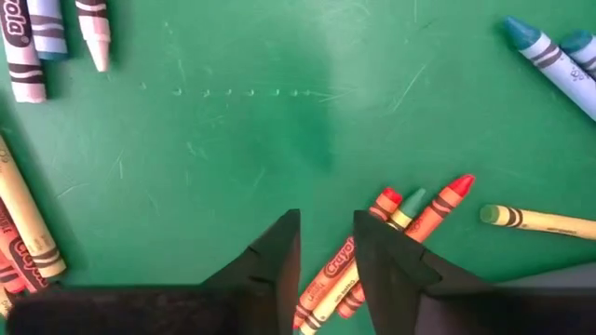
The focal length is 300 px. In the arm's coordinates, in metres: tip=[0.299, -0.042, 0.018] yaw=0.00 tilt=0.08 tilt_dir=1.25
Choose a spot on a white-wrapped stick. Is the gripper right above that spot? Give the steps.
White-wrapped stick: pixel (22, 42)
Spot straight below the gripper: (322, 198)
Error right in the picture: about -0.104 m
Error up in the picture: about 0.063 m
Picture right, in the arm's axes = (cos(yaw), sin(yaw)) = (cos(0.00), sin(0.00)) = (1.000, 0.000)
Picture up, in the arm's axes = (-sin(yaw), cos(yaw)) = (0.000, 1.000)
Move = error right * picture right + error up * picture up = -0.104 * (1.000, 0.000) + 0.063 * (0.000, 1.000) = (-0.104, 0.063) m
Target = tip + move = (0.299, -0.042) + (-0.104, 0.063) = (0.195, 0.021) m
Distance to move = sqrt((-0.104)^2 + 0.063^2) = 0.122 m
Lined up (within 0.02 m)? 0.122 >= 0.02, so no
